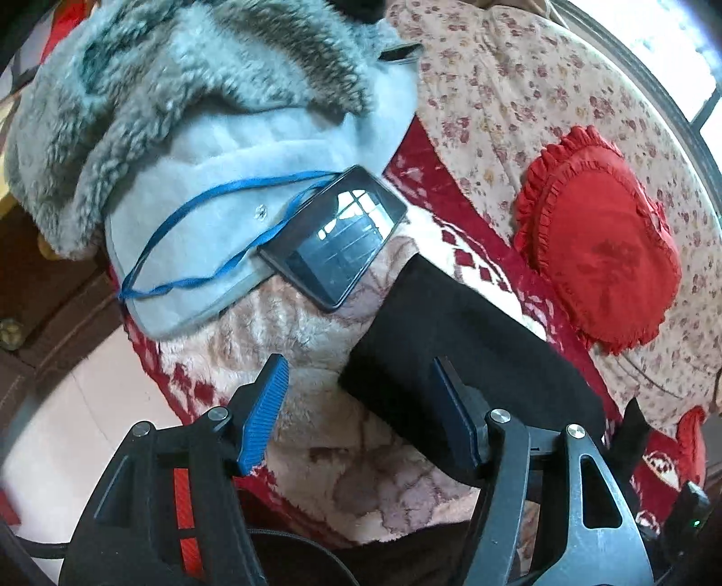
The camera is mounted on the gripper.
> With 12 o'clock as straight ahead, which is closer to the direction of the pale blue fleece coat for a viewer at the camera looking where it looks: 3 o'clock or 9 o'clock?
[A] 9 o'clock [B] 3 o'clock
A
> To stop the phone from being pushed sideways into the pale blue fleece coat, which side of the phone should a stopper go on, right or left, as the camera sees it?
[A] left [B] right
A
